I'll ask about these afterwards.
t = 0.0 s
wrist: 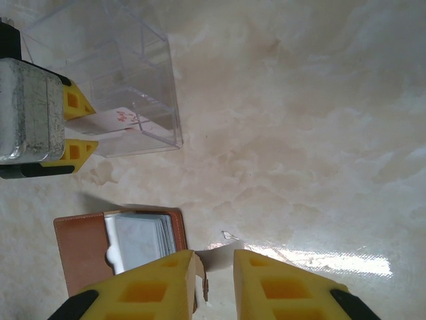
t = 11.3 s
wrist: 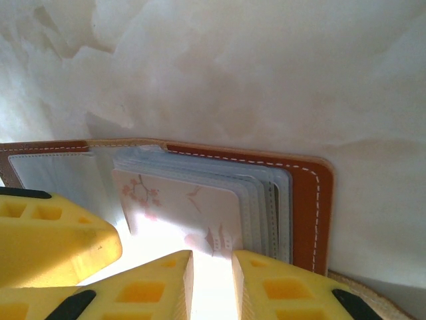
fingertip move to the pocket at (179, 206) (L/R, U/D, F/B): Left: 1.2 cm / up: 1.9 cm / forward: 0.7 cm.
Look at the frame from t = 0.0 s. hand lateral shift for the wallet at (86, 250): Left: 14.1 cm.
